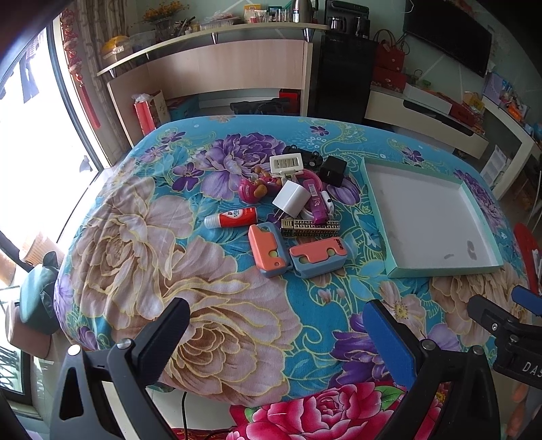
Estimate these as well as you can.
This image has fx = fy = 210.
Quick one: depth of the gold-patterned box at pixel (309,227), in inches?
Seen from the camera, the gold-patterned box at pixel (309,227) lies at a depth of 10.7 in.
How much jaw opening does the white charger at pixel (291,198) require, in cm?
A gripper closing on the white charger at pixel (291,198) needs an opening of about 4.2 cm.
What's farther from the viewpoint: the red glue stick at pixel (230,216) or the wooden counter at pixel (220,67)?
Of the red glue stick at pixel (230,216) and the wooden counter at pixel (220,67), the more remote from the camera is the wooden counter.
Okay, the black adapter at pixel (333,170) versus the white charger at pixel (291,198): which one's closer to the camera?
Of the black adapter at pixel (333,170) and the white charger at pixel (291,198), the shallower in depth is the white charger.
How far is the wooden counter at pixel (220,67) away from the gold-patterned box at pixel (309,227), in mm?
The wooden counter at pixel (220,67) and the gold-patterned box at pixel (309,227) are 1510 mm apart.
